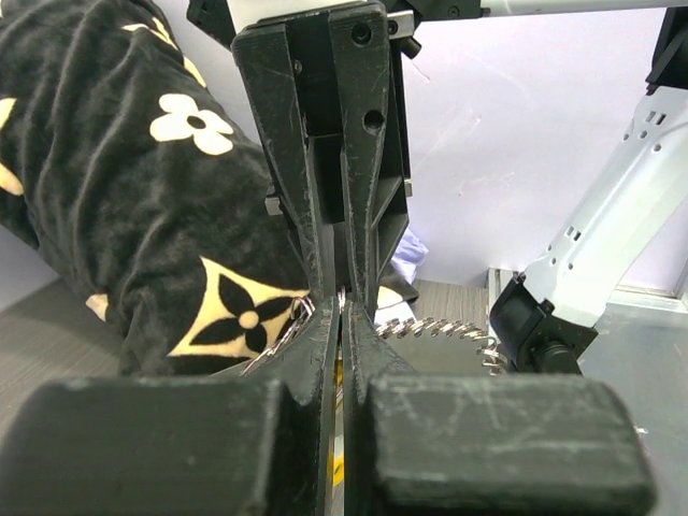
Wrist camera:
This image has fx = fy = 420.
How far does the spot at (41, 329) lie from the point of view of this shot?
I'd estimate 0.595 metres.
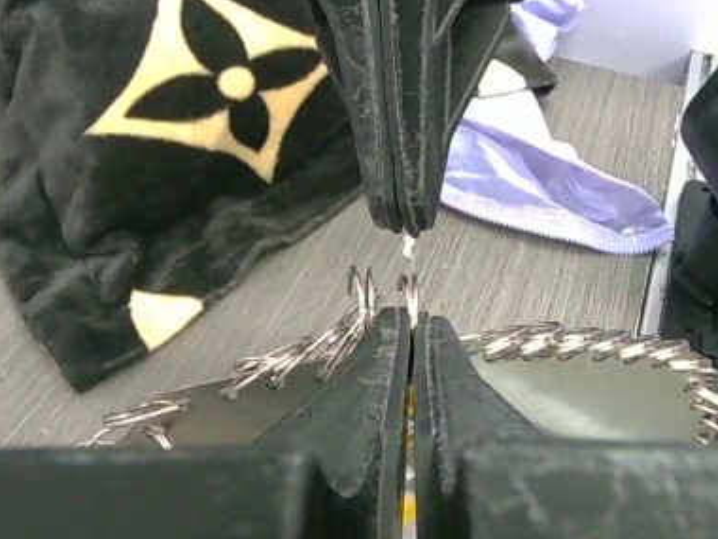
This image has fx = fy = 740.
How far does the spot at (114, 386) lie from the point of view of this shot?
I'd estimate 0.402 metres.
